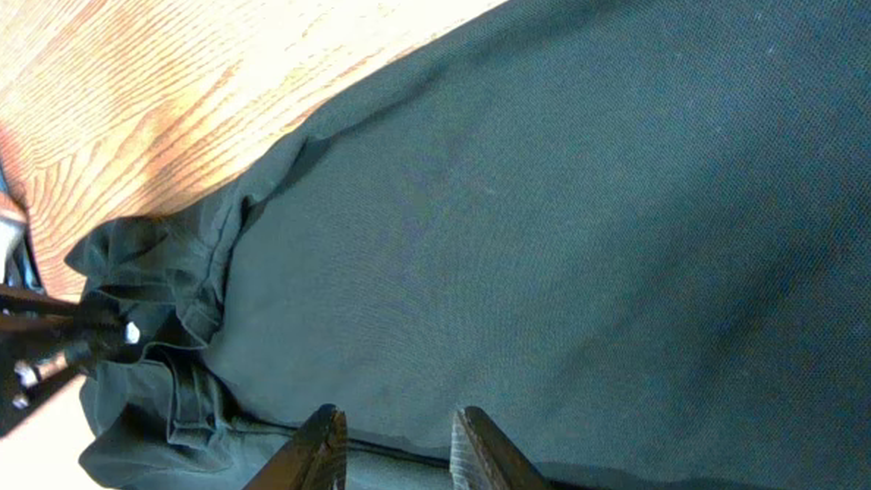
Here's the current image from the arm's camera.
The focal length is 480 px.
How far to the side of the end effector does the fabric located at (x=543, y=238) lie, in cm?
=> right 6.0cm
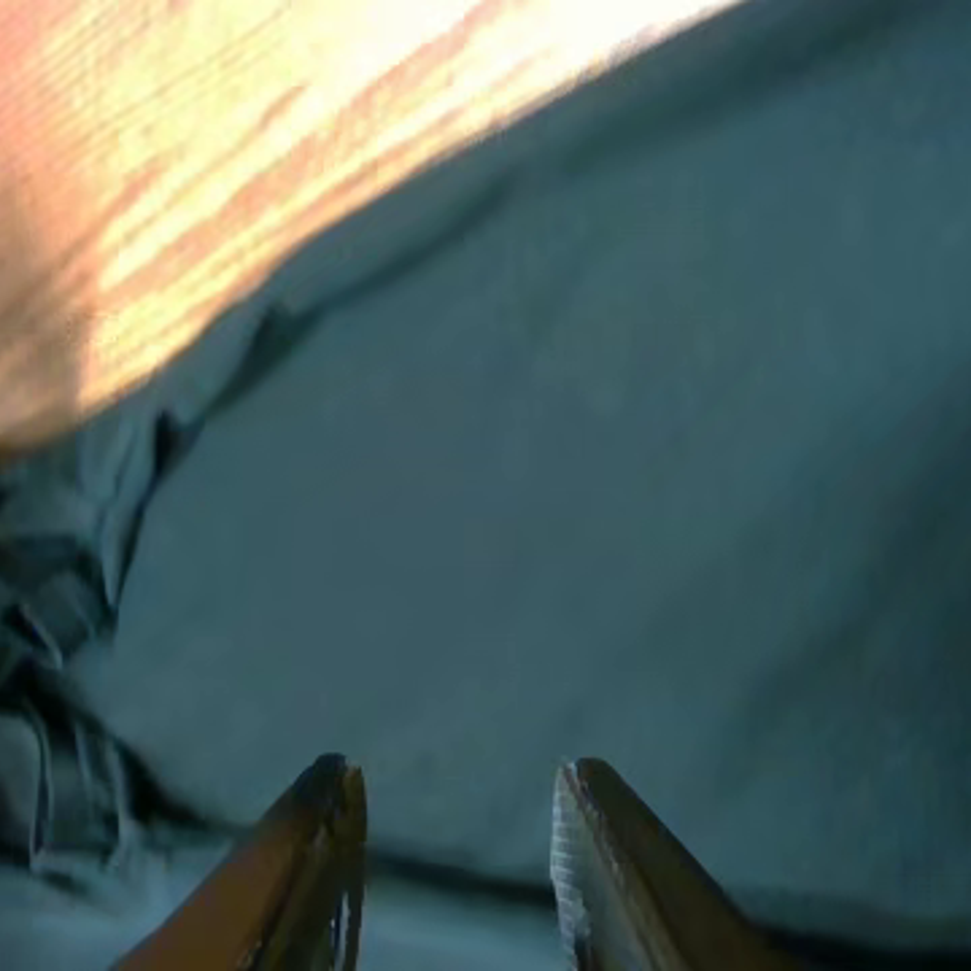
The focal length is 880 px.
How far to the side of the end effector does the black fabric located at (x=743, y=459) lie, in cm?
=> right 6.3cm
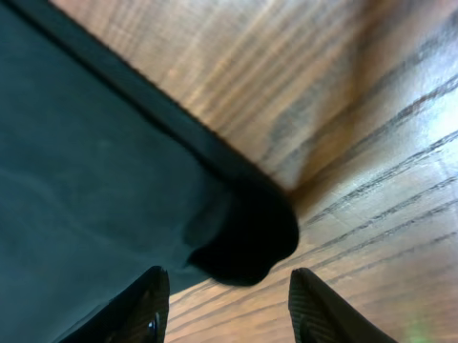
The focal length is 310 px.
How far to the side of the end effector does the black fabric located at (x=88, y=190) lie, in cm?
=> left 5.2cm
